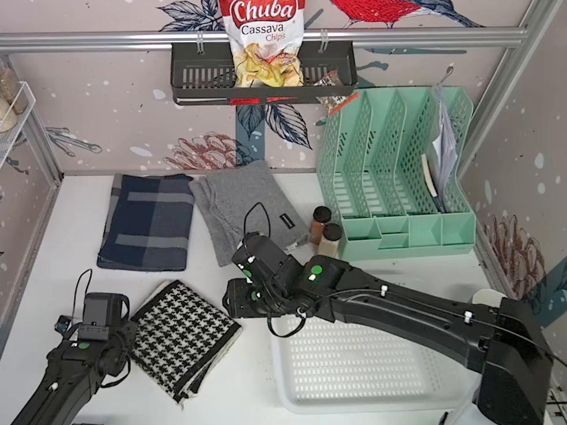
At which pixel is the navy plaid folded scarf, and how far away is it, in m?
(148, 221), 1.099 m
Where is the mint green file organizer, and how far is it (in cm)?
(392, 175), 118.3 cm
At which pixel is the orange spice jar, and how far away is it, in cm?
(321, 215), 100.9 cm
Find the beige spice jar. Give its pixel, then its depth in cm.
(331, 235), 97.0 cm
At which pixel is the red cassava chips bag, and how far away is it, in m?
(263, 11), 0.819 m
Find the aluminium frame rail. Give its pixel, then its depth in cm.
(312, 41), 95.5 cm
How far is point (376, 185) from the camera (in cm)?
118.8
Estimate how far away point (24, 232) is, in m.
1.149
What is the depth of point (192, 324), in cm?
88.5
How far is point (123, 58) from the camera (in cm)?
102.5
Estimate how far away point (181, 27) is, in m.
0.966
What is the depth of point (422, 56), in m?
1.035
